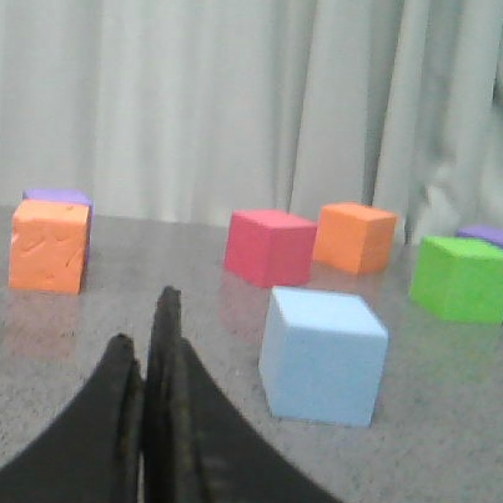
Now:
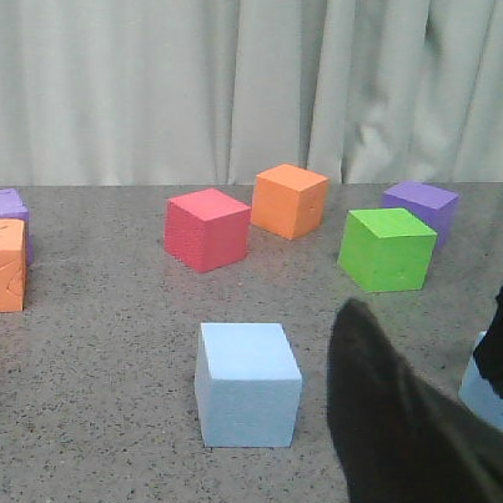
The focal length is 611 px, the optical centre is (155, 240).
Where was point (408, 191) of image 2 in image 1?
[483, 231]
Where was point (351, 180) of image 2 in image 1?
[415, 240]
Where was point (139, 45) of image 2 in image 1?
[210, 84]
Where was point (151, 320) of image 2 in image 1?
[211, 315]
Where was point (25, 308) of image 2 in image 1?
[81, 293]
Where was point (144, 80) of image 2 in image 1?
[211, 118]
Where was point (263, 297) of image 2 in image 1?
hidden
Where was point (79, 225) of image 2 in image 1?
[137, 242]
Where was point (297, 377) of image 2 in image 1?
[382, 336]
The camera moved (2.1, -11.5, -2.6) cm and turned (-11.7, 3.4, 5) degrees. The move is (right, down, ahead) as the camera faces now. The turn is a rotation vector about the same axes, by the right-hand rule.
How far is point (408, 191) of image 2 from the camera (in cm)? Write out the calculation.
Match in image 1: (483, 231)
Lens distortion: small
Corrected for the turn = (483, 231) rotated by (11.7, -3.4, -5) degrees = (439, 79)
Parallax in y = 79 - 191 = -112 px
Pixels from centre = 79 - 240 = -161 px
Depth = (focal length * move down - pixels from centre * move ahead) / parallax = (611 * (-11.5) - (-161) * (-2.6)) / (-112) = (-7026.5 - 418.6) / (-112) = -7445.1 / (-112) = 66.5 cm
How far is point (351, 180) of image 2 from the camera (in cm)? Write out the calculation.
Match in image 1: (415, 240)
Lens distortion: small
Corrected for the turn = (415, 240) rotated by (11.7, -3.4, -5) degrees = (372, 94)
Parallax in y = 94 - 180 = -86 px
Pixels from centre = 94 - 240 = -146 px
Depth = (focal length * move down - pixels from centre * move ahead) / parallax = (611 * (-11.5) - (-146) * (-2.6)) / (-86) = (-7026.5 - 379.6) / (-86) = -7406.1 / (-86) = 86.1 cm
